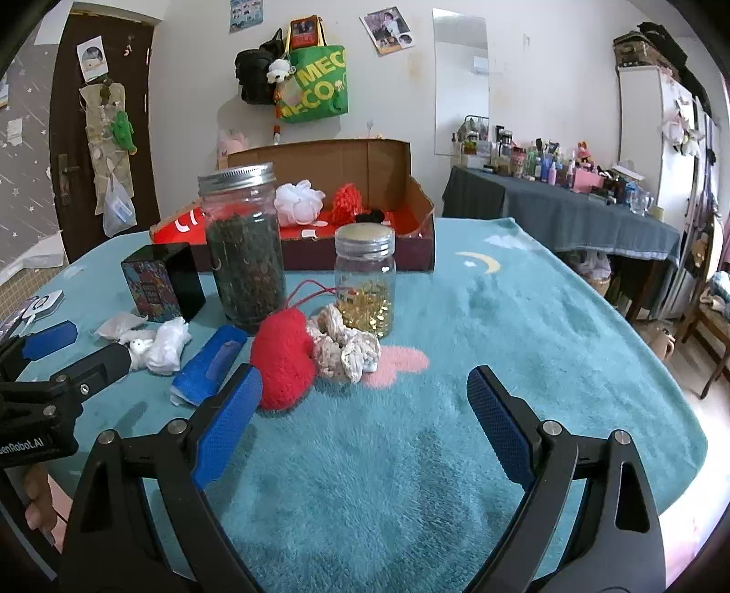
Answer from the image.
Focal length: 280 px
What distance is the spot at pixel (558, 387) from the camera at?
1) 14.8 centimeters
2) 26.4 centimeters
1

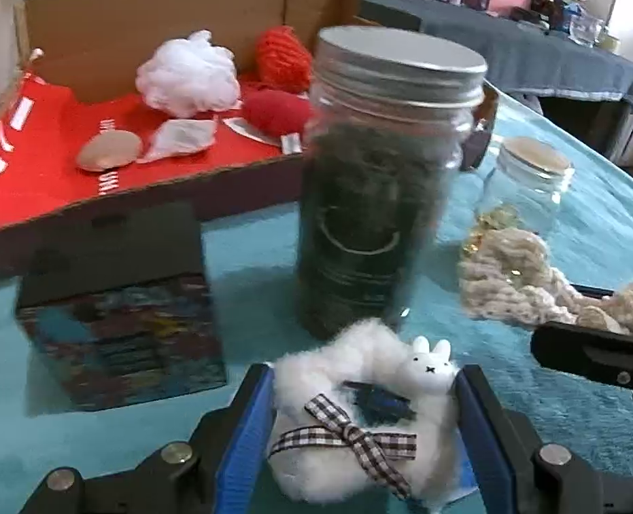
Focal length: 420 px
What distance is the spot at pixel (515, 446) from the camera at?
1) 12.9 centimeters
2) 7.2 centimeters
2

